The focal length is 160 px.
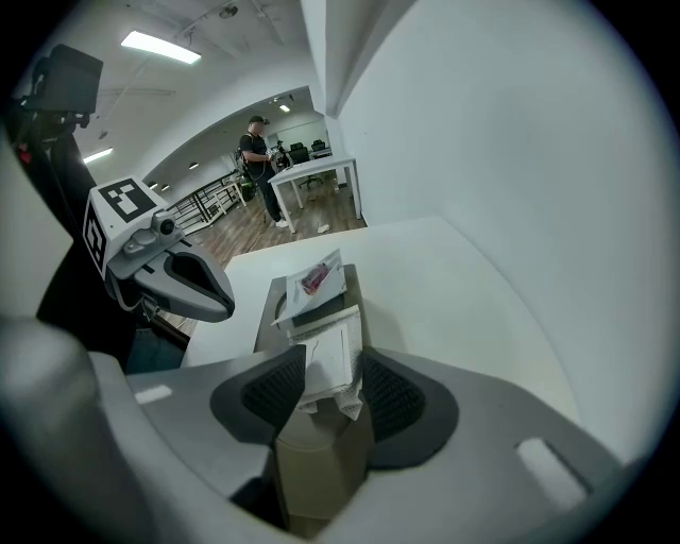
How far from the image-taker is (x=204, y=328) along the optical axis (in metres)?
0.256

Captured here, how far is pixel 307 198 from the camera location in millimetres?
3013

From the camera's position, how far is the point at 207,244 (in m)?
2.657

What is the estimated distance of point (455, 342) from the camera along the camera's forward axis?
0.549 feet

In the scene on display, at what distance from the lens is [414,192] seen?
50.0cm

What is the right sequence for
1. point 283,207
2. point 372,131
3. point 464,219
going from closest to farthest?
point 464,219 < point 372,131 < point 283,207

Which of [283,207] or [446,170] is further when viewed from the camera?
[283,207]

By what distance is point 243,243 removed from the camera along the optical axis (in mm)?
2254

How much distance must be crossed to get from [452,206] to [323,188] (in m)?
3.397

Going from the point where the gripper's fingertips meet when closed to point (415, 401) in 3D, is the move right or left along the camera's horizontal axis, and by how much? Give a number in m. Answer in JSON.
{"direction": "right", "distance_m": 0.040}

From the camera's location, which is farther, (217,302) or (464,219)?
(464,219)

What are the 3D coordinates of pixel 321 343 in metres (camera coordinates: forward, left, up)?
(0.121, 0.013, -0.060)

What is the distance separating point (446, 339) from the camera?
17.4 cm

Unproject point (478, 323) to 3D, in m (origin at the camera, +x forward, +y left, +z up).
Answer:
(0.173, -0.195, -0.075)

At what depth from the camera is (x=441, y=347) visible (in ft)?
0.554

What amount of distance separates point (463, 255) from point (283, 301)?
1.075 ft

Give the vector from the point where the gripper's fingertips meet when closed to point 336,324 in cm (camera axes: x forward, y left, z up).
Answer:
(2.7, -0.6, 0.5)

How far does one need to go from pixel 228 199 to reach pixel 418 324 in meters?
5.482

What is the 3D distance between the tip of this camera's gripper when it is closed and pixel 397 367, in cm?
5.1

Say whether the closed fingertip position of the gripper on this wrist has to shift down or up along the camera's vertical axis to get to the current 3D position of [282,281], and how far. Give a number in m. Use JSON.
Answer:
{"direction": "up", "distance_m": 0.037}

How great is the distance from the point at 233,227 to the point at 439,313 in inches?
143.81

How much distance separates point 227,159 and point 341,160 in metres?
4.677

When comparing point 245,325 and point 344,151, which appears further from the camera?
point 344,151

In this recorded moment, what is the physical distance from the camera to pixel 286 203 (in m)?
3.079

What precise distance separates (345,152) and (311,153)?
2.268m

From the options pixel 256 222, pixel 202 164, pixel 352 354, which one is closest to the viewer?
pixel 352 354

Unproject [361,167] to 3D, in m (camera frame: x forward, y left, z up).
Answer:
(1.289, -0.217, 0.913)
